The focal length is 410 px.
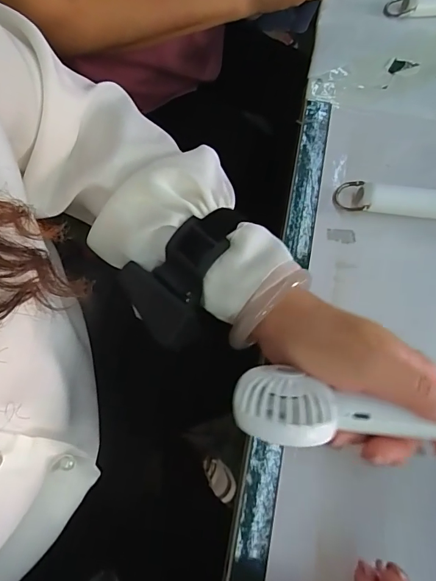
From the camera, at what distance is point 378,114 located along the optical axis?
15.30 inches

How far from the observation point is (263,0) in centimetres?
40.6

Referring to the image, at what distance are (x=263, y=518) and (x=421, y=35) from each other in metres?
0.484

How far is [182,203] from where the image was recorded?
0.274 meters

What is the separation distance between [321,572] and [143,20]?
1.507 feet

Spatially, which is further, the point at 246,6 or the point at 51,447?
the point at 246,6

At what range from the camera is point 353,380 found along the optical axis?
9.68 inches

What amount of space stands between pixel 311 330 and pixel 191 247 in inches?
3.55

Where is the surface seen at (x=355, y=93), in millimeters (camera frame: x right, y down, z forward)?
(140, -204, 399)

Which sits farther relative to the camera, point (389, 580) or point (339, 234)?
point (339, 234)

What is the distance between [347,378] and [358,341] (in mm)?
23

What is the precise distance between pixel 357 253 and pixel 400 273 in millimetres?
37

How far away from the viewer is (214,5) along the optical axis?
1.267 ft

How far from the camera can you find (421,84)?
0.402 m

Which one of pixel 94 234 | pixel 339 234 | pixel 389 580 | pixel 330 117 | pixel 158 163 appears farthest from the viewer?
pixel 330 117

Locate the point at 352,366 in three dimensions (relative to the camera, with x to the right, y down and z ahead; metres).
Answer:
(0.074, 0.039, 0.242)

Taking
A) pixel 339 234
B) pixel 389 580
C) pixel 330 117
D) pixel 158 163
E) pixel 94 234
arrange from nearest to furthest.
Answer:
pixel 389 580
pixel 158 163
pixel 94 234
pixel 339 234
pixel 330 117

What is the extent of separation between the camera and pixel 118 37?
0.365m

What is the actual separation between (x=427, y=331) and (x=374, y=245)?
3.00 inches

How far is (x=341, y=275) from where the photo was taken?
1.129 feet

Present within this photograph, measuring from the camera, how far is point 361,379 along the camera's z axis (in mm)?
243

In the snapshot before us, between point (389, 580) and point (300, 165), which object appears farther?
point (300, 165)

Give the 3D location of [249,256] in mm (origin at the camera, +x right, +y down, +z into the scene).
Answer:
(20, -25, 263)
